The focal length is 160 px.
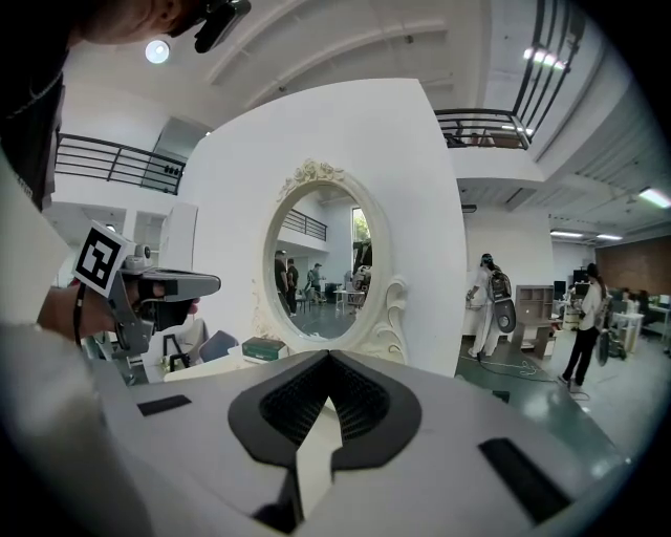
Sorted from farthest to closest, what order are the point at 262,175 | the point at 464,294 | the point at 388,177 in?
the point at 262,175, the point at 388,177, the point at 464,294

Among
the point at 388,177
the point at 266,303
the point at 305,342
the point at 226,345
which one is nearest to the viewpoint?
the point at 388,177

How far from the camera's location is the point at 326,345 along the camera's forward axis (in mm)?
489

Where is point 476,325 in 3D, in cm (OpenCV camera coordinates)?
(248.7, 94.4, 213.1)

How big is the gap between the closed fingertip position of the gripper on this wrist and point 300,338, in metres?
0.516

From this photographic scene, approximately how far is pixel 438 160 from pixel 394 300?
0.441 m

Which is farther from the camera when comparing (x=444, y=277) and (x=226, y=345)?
(x=226, y=345)

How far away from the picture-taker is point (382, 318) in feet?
1.347

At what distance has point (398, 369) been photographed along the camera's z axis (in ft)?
0.252

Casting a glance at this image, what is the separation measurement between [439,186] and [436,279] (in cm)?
26.8

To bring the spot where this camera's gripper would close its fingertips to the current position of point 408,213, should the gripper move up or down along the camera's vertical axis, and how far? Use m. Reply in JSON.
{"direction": "up", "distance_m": 0.217}

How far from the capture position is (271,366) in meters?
0.082

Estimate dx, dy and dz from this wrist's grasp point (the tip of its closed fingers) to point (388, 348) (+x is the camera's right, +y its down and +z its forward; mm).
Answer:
(158, 161, 294)

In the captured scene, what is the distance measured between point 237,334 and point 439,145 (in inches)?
49.37

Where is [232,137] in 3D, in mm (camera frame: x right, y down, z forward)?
(-919, -1208, 1024)

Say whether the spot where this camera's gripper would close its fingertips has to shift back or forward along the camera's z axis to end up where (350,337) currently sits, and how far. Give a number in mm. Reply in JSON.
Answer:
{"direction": "forward", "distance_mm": 337}

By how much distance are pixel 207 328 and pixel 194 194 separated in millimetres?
1595

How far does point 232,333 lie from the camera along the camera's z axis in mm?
833

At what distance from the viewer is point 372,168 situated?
44.7 cm

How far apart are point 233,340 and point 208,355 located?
27.1 centimetres

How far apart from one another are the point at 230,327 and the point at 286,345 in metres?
0.538

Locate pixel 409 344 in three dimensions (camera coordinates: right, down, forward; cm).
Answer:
(21.3, 20.7, 40.1)

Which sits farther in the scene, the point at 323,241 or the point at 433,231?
the point at 323,241

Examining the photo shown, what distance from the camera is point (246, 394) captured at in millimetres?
53

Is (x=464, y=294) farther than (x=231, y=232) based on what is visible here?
No

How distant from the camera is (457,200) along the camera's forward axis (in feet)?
1.161

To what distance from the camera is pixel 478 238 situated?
2.173 m
